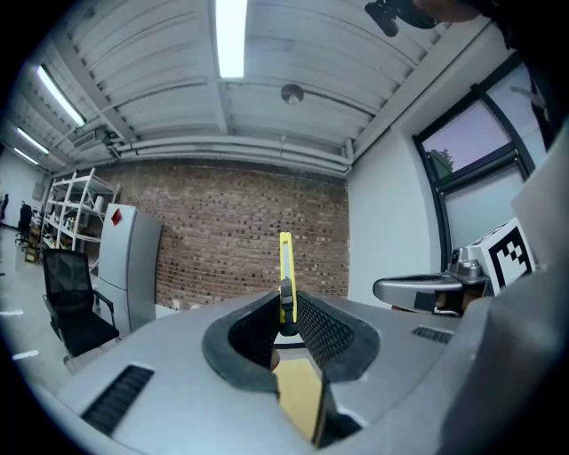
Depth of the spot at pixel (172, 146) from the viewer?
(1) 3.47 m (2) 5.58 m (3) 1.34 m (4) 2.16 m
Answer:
3
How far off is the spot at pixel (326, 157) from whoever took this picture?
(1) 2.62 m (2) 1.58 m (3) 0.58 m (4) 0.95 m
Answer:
2
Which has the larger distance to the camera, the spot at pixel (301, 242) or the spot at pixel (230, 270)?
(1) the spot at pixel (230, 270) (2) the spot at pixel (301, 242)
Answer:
2
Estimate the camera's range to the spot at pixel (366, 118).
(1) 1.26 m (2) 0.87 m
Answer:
1
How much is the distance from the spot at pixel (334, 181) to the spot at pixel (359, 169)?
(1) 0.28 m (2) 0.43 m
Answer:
2
